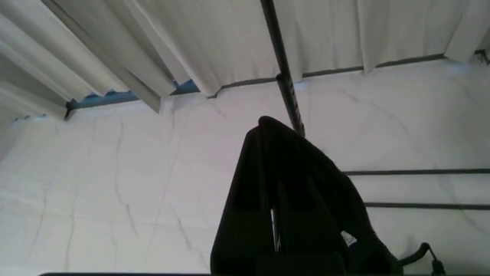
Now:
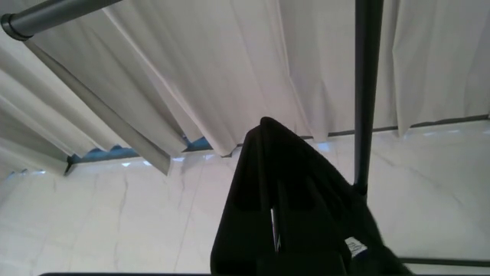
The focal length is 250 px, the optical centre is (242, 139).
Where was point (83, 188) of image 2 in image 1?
[83, 130]
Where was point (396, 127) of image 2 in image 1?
[362, 67]
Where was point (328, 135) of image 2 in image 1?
[303, 76]
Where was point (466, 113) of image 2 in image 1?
[426, 53]
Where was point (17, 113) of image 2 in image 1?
[15, 57]
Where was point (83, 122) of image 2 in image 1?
[78, 66]
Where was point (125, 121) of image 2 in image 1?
[116, 62]
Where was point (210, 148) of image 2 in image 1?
[197, 90]
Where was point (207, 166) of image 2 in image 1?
[195, 107]
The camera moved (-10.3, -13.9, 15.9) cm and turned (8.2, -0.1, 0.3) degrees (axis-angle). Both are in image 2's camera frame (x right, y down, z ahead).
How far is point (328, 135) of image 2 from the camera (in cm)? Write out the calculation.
In image 1: (303, 76)
Lens distortion: small
With the camera's turn undone = (303, 76) rotated by (-8.2, 0.1, -0.3) degrees = (302, 113)
Disparity in x = 302 − 328 = -26 px
Pixels from centre = 302 − 242 = 60 px
Depth = (focal length × move right − pixels from centre × move ahead) / disparity = (250 × (-10.3) − 60 × 15.9) / (-26) = (-2575 − 954) / (-26) = -3529 / (-26) = 135.7 cm
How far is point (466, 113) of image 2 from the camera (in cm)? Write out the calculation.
In image 1: (426, 53)
Lens distortion: small
With the camera's turn undone = (426, 53) rotated by (-8.2, 0.1, -0.3) degrees = (419, 90)
Disparity in x = 419 − 466 = -47 px
Pixels from centre = 419 − 242 = 177 px
Depth = (focal length × move right − pixels from centre × move ahead) / disparity = (250 × (-10.3) − 177 × 15.9) / (-47) = (-2575 − 2814.3) / (-47) = -5389.3 / (-47) = 114.7 cm
